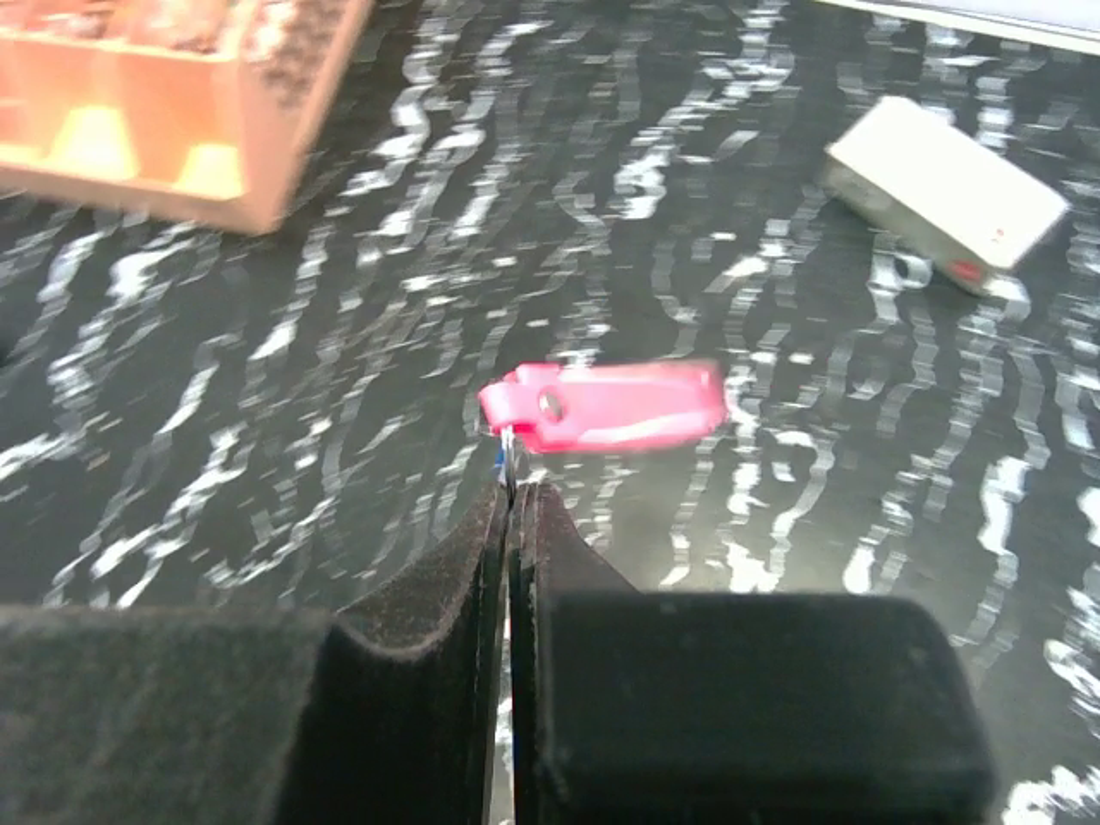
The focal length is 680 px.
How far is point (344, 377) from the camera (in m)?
0.417
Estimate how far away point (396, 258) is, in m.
0.438
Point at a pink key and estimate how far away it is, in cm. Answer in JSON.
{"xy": [631, 408], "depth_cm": 15.9}
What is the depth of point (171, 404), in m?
0.427
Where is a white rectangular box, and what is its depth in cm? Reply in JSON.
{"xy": [968, 210], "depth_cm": 36.4}
